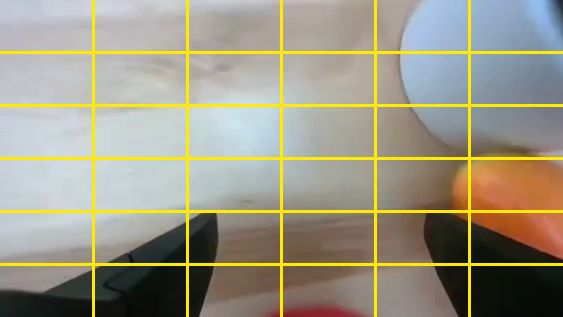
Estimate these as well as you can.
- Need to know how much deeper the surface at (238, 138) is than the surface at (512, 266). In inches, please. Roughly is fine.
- About 3 in
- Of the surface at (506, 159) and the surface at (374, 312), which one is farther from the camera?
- The surface at (374, 312)
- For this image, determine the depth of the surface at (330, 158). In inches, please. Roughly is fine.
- About 6 in
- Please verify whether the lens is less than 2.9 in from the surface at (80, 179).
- No
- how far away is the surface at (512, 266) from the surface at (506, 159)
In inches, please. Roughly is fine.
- About 3 in
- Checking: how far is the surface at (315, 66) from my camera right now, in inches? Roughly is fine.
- About 6 in
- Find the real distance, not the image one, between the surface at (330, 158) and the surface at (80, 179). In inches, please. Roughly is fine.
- About 4 in
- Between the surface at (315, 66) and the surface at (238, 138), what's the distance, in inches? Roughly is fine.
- About 2 in
